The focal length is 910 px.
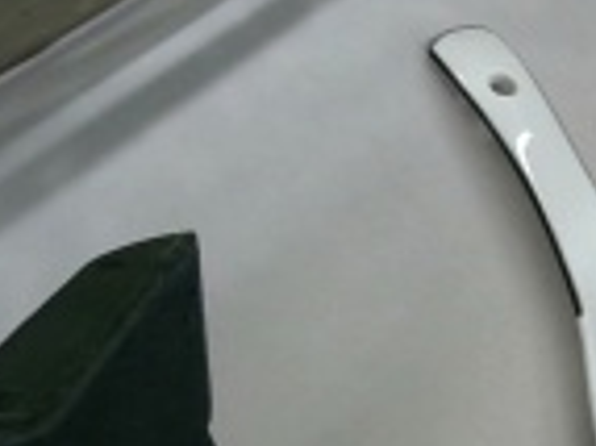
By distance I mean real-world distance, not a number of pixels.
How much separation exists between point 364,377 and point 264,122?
5.6 centimetres

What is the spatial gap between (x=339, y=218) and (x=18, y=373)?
4.45 inches

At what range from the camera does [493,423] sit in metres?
0.172

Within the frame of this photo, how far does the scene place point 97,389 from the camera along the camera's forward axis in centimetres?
7.6

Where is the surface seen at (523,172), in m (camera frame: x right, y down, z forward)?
(0.047, -0.011, 0.185)

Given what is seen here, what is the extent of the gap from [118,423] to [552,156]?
13.0cm

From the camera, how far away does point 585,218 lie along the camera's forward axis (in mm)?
180

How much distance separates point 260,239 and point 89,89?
45 mm

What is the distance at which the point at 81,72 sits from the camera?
187 mm

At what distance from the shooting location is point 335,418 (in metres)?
0.169

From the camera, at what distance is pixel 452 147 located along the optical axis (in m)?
0.193

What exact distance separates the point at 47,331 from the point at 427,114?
0.128m

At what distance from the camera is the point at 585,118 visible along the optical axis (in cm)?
20.0

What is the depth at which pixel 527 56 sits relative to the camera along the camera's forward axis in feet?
0.670

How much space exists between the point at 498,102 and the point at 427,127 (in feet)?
0.054

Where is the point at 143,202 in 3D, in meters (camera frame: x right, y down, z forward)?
(-0.028, -0.004, 0.179)

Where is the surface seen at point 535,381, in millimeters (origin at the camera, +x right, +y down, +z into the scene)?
(48, 32, 176)

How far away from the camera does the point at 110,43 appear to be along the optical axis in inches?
7.49
